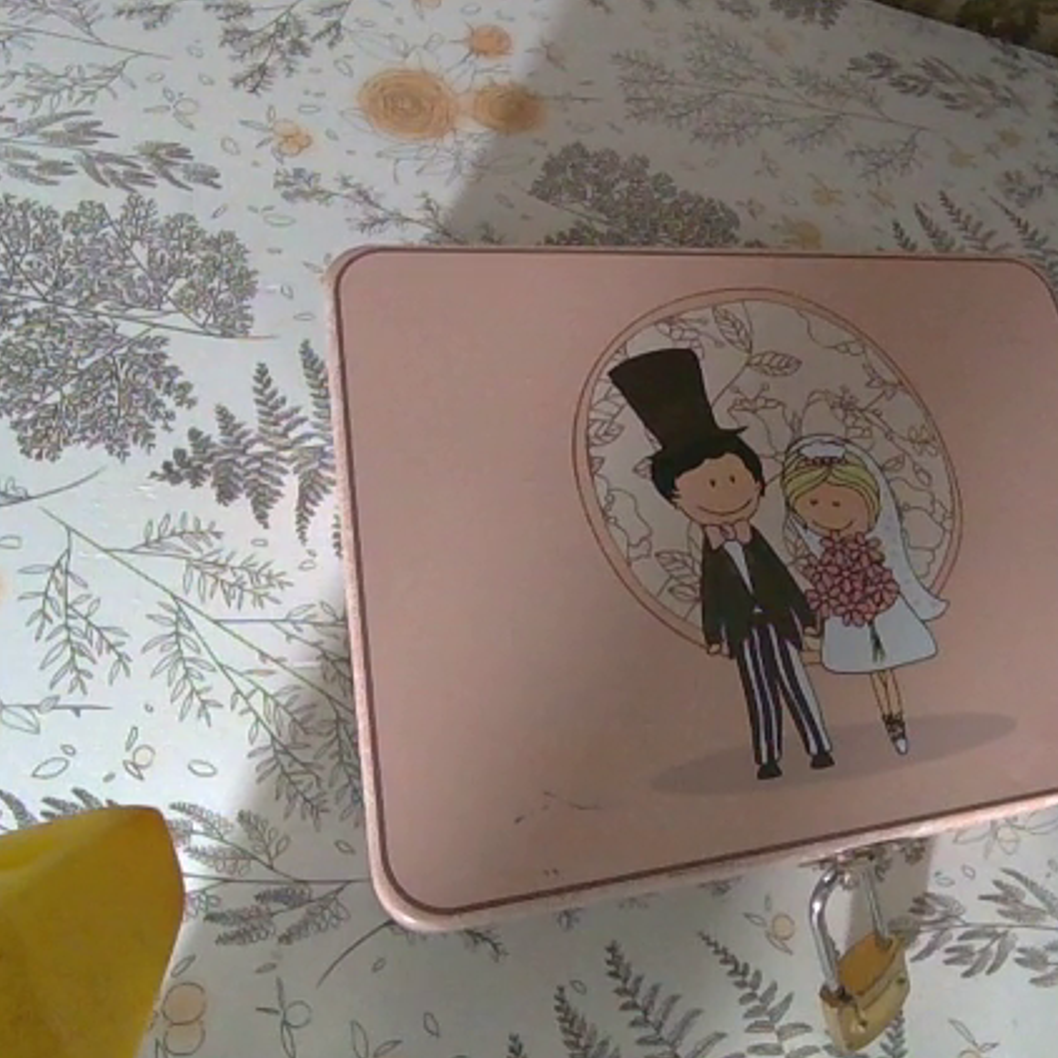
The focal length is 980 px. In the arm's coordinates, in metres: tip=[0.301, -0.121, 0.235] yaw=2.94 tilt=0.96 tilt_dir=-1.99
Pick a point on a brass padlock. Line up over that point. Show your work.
Brass padlock: at (861, 979)
Where the gripper would land: (470, 930)
Offset right in the picture ≈ 0.123 m
Offset up in the picture ≈ -0.009 m
Picture right, in the arm's axes = (cos(yaw), sin(yaw)) = (cos(2.94), sin(2.94)) = (-0.980, 0.200)
Picture up, in the arm's axes = (-sin(yaw), cos(yaw)) = (-0.200, -0.980)
Move = offset right × picture right + offset up × picture up = 0.123 × (-0.980, 0.200) + (-0.009) × (-0.200, -0.980) = (-0.119, 0.033) m
Goal = tip + move = (0.301, -0.121) + (-0.119, 0.033) = (0.182, -0.088) m
Distance to move = √((-0.119)² + 0.033²) = 0.123 m
Lined up before the move (within 0.02 m)? 0.123 ≥ 0.02, so no
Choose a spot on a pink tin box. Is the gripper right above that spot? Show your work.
Pink tin box: at (487, 615)
Where the gripper would land: (470, 930)
Offset right in the picture ≈ -0.002 m
Offset up in the picture ≈ 0.070 m
Picture right, in the arm's axes = (cos(yaw), sin(yaw)) = (cos(2.94), sin(2.94)) = (-0.980, 0.200)
Picture up, in the arm's axes = (-sin(yaw), cos(yaw)) = (-0.200, -0.980)
Move = offset right × picture right + offset up × picture up = -0.002 × (-0.980, 0.200) + 0.070 × (-0.200, -0.980) = (-0.012, -0.069) m
Goal = tip + move = (0.301, -0.121) + (-0.012, -0.069) = (0.289, -0.190) m
Distance to move = √((-0.012)² + (-0.069)²) = 0.070 m
Lined up (within 0.02 m)? 0.070 ≥ 0.02, so no
